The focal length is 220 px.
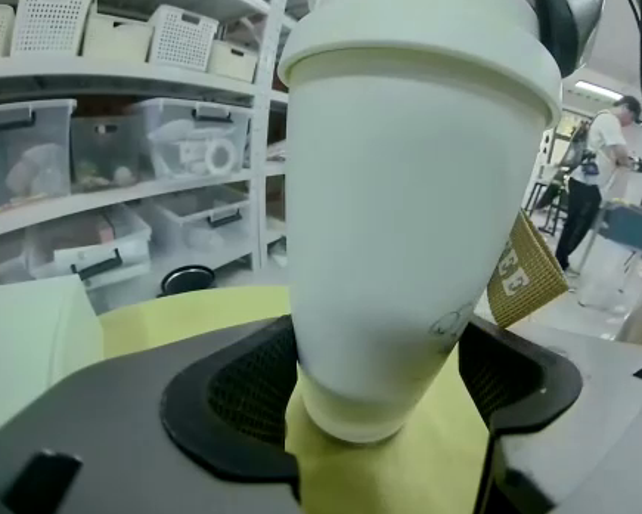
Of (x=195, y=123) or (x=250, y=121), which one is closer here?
(x=195, y=123)

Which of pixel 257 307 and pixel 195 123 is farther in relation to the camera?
pixel 195 123

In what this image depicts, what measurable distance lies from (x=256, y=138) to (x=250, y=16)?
67.3 cm

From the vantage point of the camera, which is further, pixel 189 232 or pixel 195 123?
pixel 189 232

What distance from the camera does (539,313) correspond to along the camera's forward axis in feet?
3.43

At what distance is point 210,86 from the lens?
0.76 m

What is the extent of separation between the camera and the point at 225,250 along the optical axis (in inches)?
47.85

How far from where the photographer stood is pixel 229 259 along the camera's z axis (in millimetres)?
1256

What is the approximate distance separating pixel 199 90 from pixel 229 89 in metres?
0.24

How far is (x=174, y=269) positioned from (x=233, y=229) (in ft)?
1.19

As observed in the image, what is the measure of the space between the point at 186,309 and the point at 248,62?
113.8cm

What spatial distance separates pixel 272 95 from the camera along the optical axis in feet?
3.34

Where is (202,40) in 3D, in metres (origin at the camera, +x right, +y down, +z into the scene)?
(-0.527, -0.796, 0.611)

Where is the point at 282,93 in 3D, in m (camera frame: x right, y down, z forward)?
(-0.261, -0.897, 1.069)

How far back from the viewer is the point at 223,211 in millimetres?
1015

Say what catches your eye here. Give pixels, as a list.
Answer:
- bottle (411, 172)

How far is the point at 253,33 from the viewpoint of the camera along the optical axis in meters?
0.83

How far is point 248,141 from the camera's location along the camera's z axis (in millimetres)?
1070
